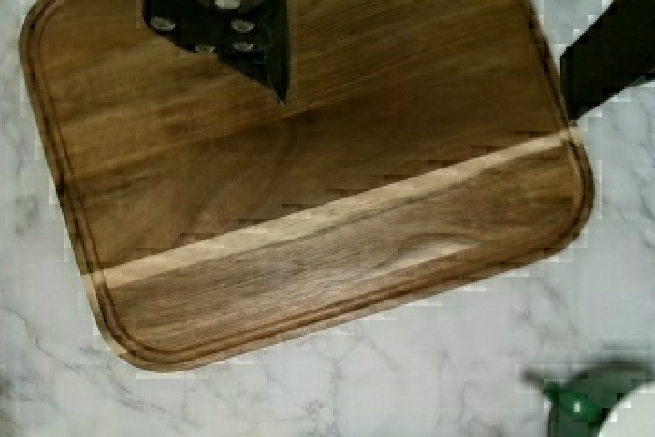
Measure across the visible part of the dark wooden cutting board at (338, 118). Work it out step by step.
True size: about 38.7 cm
Endpoints: (61, 200), (546, 58)
Size in the image = sqrt((546 - 61)^2 + (200 - 58)^2) = 505 px
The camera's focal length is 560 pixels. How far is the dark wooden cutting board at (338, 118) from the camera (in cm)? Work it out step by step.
Depth = focal length * true size / size in the image = 560 * 38.7 / 505 = 42.9 cm
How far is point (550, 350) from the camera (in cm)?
43.9
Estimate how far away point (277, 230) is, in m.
0.422
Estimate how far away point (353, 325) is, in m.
0.433
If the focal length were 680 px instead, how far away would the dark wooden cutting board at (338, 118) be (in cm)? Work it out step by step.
Depth = focal length * true size / size in the image = 680 * 38.7 / 505 = 52.1 cm
